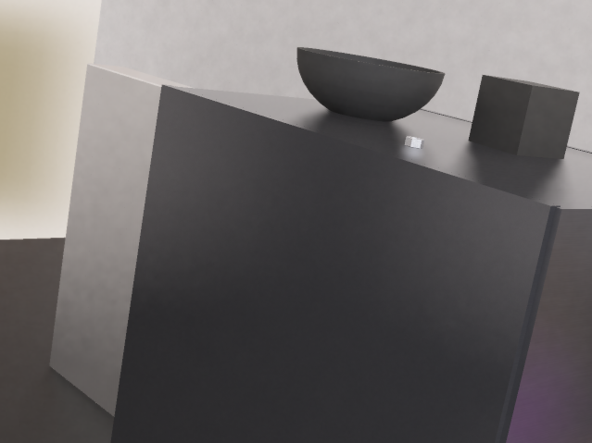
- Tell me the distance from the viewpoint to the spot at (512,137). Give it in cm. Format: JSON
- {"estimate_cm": 62.2}
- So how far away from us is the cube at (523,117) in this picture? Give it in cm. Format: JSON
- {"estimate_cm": 61.5}
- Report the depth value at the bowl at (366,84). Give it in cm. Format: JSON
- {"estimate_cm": 64.6}
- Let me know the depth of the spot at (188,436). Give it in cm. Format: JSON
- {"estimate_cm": 64.9}
